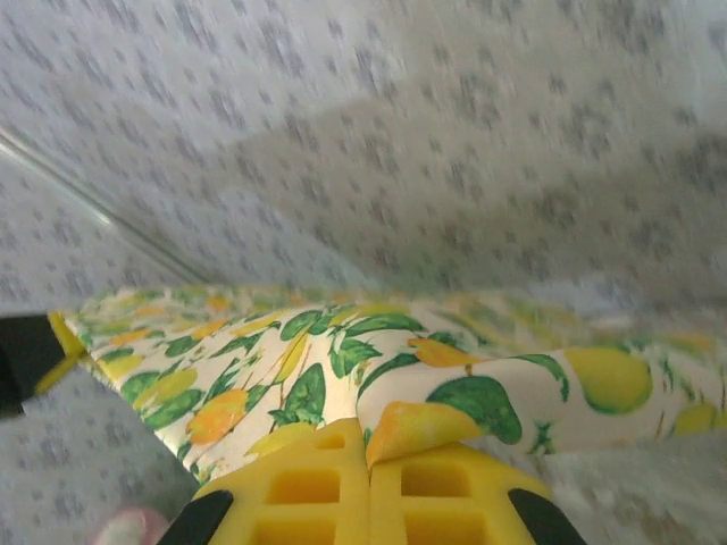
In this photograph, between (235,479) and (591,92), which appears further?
(591,92)

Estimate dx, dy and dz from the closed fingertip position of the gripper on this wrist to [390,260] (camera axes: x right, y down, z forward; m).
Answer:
(0.032, -0.052, 0.484)

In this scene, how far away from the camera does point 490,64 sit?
1.057 ft

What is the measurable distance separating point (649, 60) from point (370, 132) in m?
0.223

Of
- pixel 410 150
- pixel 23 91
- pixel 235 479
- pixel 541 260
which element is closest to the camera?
pixel 235 479

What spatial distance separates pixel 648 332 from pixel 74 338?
1.685ft

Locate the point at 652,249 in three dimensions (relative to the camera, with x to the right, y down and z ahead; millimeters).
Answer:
(261, -22, 398)

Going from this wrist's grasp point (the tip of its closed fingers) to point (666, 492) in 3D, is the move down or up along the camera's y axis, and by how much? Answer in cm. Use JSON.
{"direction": "down", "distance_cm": 14.2}

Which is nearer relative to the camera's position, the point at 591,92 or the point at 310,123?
the point at 591,92

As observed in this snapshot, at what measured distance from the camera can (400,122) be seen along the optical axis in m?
0.395

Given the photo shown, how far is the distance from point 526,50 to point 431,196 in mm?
175

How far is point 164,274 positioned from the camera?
2.685 feet

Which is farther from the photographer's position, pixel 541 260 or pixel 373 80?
pixel 541 260

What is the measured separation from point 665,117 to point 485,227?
0.187m

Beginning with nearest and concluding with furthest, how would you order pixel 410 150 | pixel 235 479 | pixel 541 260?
pixel 235 479 → pixel 410 150 → pixel 541 260

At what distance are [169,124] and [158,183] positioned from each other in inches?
5.82

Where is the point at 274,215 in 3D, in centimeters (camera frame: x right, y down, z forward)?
(-12.2, -7.8, 59.9)

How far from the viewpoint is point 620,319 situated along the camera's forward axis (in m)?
0.476

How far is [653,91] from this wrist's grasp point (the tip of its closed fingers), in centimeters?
31.9

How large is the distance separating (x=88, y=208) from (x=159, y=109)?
0.348 meters

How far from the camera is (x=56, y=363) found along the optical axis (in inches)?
12.30

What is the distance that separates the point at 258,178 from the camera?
1.793 ft

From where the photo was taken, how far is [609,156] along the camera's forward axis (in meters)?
0.343

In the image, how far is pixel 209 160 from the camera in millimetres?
555

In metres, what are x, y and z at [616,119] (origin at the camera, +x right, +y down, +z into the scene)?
(0.182, -0.111, 0.319)

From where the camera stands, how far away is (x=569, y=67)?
0.303 metres

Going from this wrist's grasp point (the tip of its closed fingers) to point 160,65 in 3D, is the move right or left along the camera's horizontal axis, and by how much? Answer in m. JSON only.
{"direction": "left", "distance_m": 0.211}
